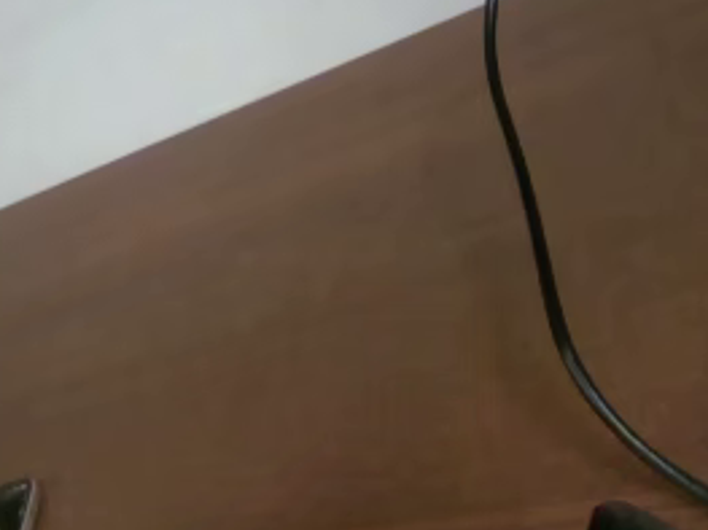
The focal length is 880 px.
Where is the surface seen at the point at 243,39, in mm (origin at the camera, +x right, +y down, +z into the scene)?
(-79, -160, 611)

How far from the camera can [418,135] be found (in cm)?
50.4

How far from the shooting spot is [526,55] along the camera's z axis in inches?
20.60

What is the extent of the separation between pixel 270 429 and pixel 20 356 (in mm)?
211

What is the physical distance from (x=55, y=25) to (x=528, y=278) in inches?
15.84

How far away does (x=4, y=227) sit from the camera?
668 mm

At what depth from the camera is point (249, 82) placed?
63.2 centimetres

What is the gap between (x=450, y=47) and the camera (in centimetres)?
57.2

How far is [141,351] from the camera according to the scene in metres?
0.45

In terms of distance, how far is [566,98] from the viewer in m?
0.47

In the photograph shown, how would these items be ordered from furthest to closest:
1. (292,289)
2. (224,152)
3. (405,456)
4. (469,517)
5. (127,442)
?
1. (224,152)
2. (292,289)
3. (127,442)
4. (405,456)
5. (469,517)

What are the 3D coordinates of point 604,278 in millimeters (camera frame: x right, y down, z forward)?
(93, 4, 362)

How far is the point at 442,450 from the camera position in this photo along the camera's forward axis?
32.7 cm

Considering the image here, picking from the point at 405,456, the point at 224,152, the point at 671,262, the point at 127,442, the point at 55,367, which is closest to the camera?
the point at 405,456

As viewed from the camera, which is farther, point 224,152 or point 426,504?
point 224,152

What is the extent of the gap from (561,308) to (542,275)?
0.02 metres

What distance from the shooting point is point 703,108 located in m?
0.42

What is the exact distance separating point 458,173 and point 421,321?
106 mm

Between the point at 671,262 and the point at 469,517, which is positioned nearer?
the point at 469,517

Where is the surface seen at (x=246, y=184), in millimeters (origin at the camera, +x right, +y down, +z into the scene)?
(-68, -51, 546)

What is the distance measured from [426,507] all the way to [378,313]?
0.358 ft

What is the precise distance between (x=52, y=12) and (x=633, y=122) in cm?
39.5

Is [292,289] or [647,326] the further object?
[292,289]
